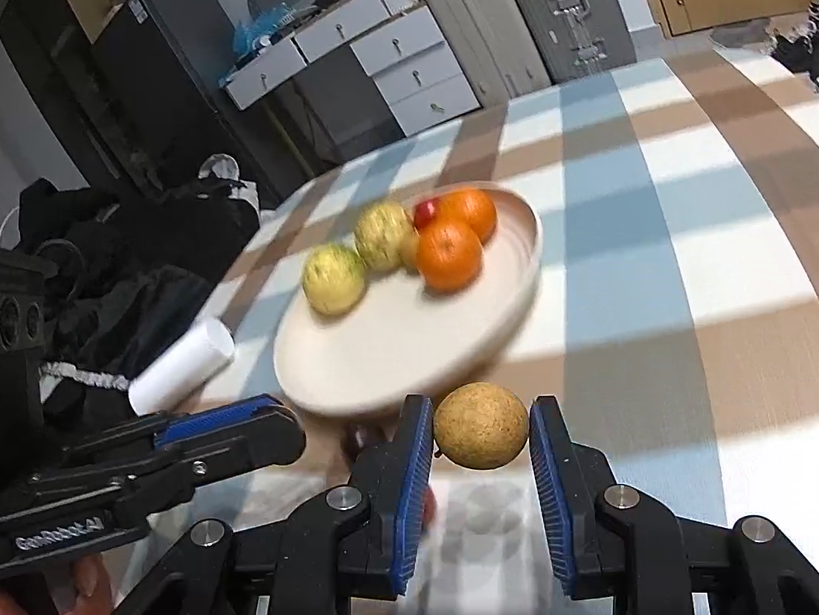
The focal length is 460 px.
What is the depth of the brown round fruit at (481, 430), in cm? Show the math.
Real size ≈ 2.6 cm
Opposite edges: (481, 381), (481, 470)
Apparent size = 470 − 381 = 89 px
Distance = focal length × real size / apparent size = 460 × 2.6 / 89 = 13.4 cm
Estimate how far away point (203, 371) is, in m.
0.379
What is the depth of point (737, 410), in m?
0.168
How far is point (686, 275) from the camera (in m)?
0.233
